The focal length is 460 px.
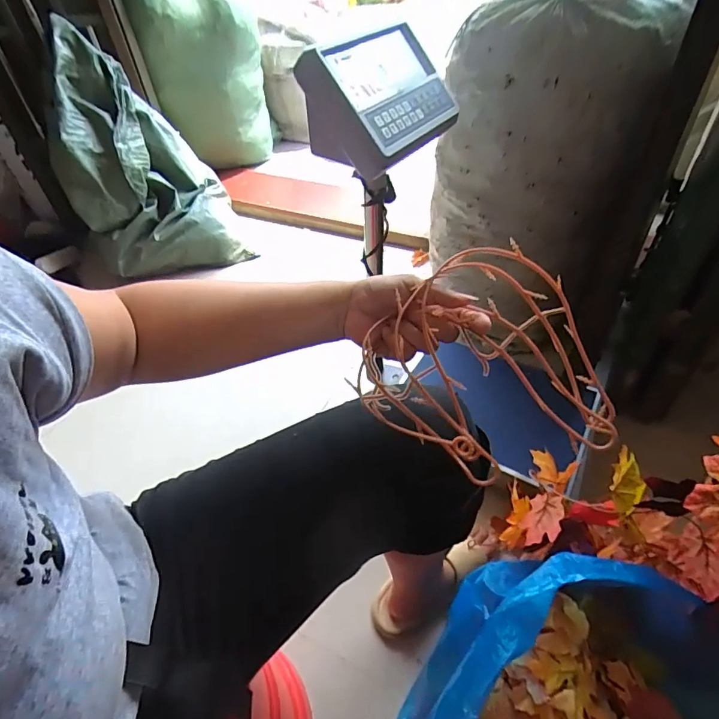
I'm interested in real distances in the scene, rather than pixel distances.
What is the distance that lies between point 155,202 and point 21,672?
5.518ft

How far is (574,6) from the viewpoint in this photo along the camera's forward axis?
2.462ft

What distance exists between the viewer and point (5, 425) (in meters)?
0.198

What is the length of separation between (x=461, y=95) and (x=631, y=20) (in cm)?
29.8

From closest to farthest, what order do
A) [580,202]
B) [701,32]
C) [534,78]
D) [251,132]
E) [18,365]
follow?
[18,365]
[701,32]
[534,78]
[580,202]
[251,132]

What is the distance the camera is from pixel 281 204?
2166 millimetres

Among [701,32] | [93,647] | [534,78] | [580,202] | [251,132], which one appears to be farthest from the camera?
[251,132]

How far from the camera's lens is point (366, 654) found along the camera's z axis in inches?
30.72

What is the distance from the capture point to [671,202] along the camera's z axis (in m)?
1.157

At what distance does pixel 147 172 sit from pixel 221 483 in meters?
1.444

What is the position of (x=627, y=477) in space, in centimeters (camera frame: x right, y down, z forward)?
(34.6, 15.2, 59.0)

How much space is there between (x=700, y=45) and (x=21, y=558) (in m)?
0.915

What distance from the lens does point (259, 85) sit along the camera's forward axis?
2.270 m

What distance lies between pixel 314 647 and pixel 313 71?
3.030 feet

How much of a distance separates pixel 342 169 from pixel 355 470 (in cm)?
173.7

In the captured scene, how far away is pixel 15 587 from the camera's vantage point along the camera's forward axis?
0.195 m

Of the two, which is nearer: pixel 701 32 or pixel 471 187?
pixel 701 32

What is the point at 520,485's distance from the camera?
34.45 inches

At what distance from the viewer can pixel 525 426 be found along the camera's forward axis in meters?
0.948

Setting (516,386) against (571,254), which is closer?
(516,386)

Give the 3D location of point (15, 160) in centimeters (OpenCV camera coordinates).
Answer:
(-131.7, -76.2, 174.9)

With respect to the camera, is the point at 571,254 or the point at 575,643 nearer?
the point at 575,643

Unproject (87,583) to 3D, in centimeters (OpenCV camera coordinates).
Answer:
(-14.4, 11.9, 24.3)
